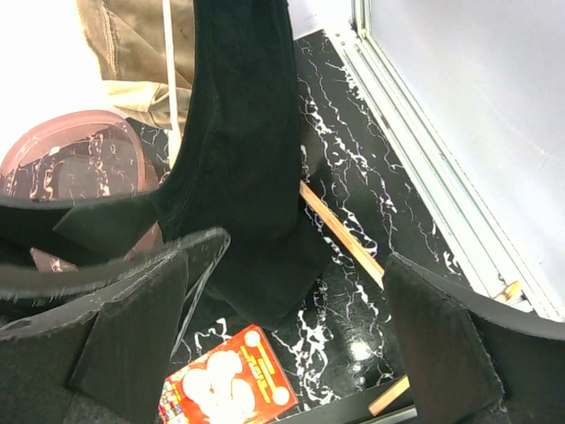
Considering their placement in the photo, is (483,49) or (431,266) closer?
(483,49)

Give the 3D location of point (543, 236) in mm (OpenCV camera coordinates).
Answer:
(354, 28, 470)

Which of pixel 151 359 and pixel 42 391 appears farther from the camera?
pixel 151 359

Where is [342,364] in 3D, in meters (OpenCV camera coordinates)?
(0.084, 0.220, 0.510)

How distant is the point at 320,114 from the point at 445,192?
0.28 metres

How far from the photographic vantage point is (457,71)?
0.51 meters

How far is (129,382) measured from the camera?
9.6 cm

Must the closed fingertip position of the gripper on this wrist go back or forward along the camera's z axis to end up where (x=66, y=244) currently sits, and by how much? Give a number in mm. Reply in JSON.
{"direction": "forward", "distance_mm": 65}

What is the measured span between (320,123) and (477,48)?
11.77 inches

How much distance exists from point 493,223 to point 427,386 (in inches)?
21.48

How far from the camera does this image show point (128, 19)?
358mm

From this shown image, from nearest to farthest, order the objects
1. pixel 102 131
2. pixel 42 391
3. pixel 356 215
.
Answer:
1. pixel 42 391
2. pixel 356 215
3. pixel 102 131

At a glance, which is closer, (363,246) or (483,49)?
(483,49)

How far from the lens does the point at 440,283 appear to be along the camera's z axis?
0.346 ft

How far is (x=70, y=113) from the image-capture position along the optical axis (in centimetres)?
75.4

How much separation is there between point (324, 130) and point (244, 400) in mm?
487

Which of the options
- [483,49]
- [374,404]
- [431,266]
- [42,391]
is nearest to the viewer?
[42,391]

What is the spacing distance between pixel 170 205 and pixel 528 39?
1.287 ft

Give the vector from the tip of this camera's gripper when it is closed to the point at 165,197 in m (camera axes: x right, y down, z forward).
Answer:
(-0.082, -0.032, 0.090)

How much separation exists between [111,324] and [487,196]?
61.7 cm

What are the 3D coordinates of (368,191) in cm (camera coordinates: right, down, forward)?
(14.3, -4.3, 60.1)

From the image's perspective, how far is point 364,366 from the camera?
1.648 ft

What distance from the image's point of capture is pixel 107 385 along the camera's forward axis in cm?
8.4

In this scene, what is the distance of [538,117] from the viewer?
0.39 meters

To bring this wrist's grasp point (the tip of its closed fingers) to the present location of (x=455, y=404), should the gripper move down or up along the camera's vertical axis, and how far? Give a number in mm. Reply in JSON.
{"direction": "down", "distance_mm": 28}

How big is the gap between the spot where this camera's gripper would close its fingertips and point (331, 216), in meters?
0.42

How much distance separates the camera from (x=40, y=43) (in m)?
0.61
